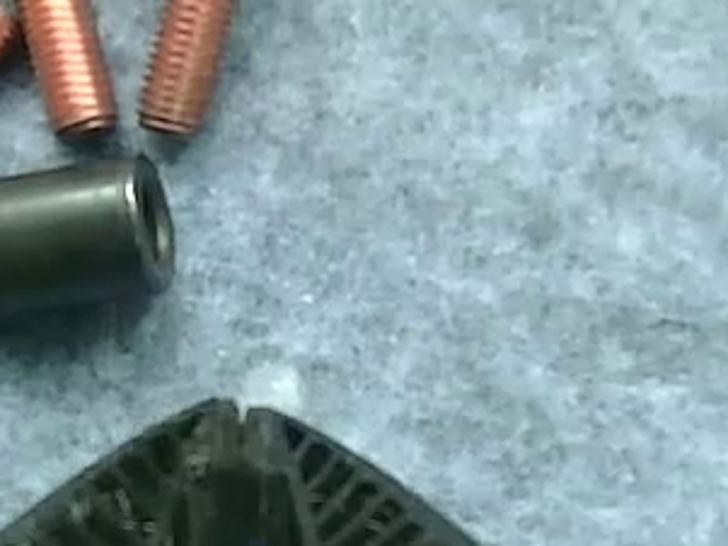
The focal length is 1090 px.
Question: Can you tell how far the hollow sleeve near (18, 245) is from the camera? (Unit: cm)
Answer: Around 12.9 cm.

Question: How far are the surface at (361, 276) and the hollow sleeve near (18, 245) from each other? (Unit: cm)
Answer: Around 4.3 cm.

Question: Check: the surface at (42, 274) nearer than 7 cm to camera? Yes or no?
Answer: No.

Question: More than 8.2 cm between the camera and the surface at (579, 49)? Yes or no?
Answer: Yes.

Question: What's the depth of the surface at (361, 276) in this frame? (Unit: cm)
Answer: Around 14.1 cm.

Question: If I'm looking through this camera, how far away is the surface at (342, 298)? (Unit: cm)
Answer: Around 14.1 cm.

